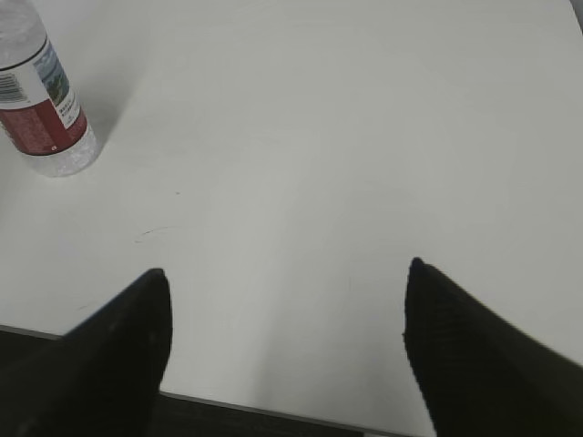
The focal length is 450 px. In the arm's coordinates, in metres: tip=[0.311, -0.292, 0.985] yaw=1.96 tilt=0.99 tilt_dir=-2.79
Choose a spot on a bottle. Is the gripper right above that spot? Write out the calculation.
Bottle: at (41, 96)
Going straight down, the gripper lands at: (265, 412)
Offset right in the image ≈ -0.176 m
Offset up in the image ≈ 0.215 m
Image right, in the arm's axes = (cos(yaw), sin(yaw)) = (cos(1.96), sin(1.96)) = (-0.379, 0.925)
Image up, in the arm's axes = (-sin(yaw), cos(yaw)) = (-0.925, -0.379)
Move = offset right × image right + offset up × image up = -0.176 × (-0.379, 0.925) + 0.215 × (-0.925, -0.379) = (-0.132, -0.244) m
Target = tip + move = (0.311, -0.292) + (-0.132, -0.244) = (0.179, -0.536) m
Length of the move = √((-0.132)² + (-0.244)²) = 0.277 m
Lined up (within 0.02 m)? 0.277 ≥ 0.02, so no
